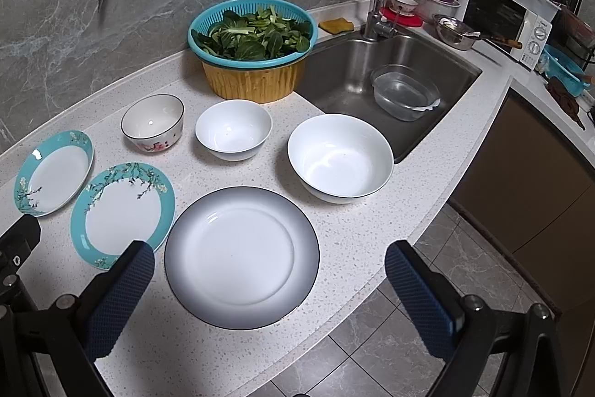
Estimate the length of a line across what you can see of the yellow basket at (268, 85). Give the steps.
Physical span ≈ 17.7 cm
Edges: (209, 83), (299, 79)
Span in the image = √((299 − 209)² + (83 − 79)²) = 90 px
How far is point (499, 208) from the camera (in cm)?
101.9
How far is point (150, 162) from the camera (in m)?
0.44
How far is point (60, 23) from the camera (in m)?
0.34
